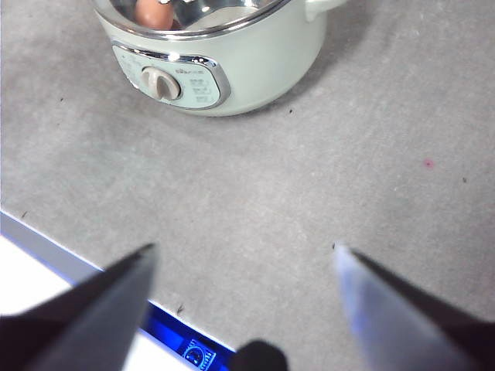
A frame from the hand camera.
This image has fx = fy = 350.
Q1. If the egg at pixel (151, 15) were removed, would the number of items to the right of the gripper, from the camera's view, go down?
A1. No

Q2. Once the photo is flipped left to right, which side of the frame holds the egg at pixel (151, 15), right or left?
A2. Right

